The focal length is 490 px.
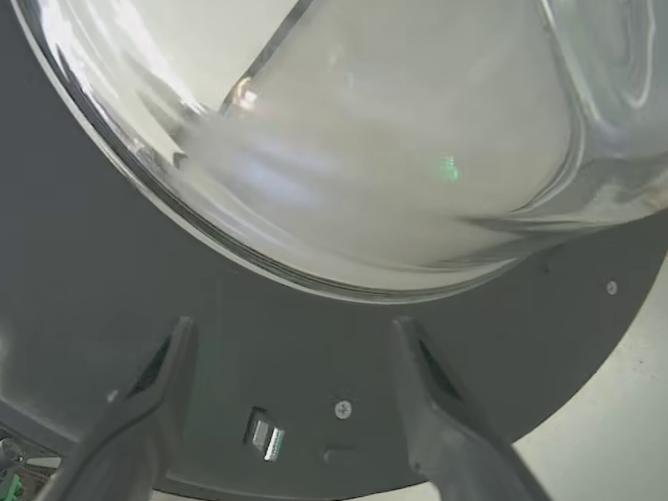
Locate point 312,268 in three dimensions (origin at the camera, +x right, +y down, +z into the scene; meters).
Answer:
(-0.008, 0.006, 0.170)

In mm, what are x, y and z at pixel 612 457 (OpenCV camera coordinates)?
(260, 194, 481)

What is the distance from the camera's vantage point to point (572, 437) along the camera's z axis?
1.705 ft

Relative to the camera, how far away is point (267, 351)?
0.160 metres

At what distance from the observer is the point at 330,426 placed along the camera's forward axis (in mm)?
167

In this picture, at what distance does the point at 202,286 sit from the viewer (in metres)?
0.158

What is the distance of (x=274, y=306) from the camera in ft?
0.529

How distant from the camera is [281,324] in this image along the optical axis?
0.161 m

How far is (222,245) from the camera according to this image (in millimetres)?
156

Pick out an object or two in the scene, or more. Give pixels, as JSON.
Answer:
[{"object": "glass bowl", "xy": [398, 96]}]

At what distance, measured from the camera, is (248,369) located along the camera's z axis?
15.7 centimetres
